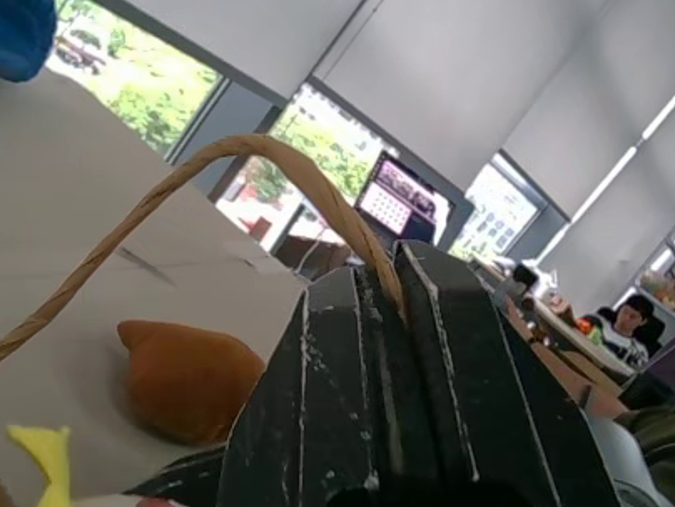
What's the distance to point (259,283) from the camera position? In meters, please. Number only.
0.656
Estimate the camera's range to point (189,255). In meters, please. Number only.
0.598
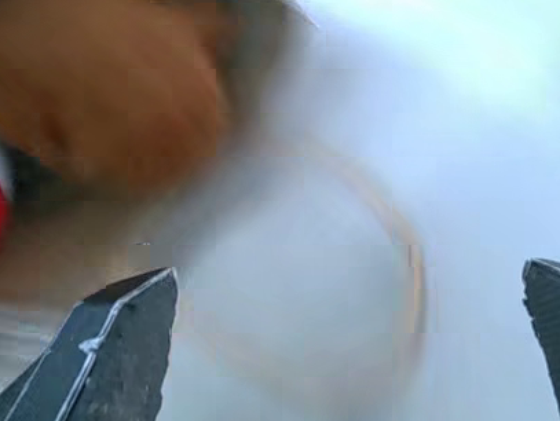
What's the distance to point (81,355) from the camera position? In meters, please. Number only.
0.066
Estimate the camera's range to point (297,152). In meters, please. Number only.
0.210
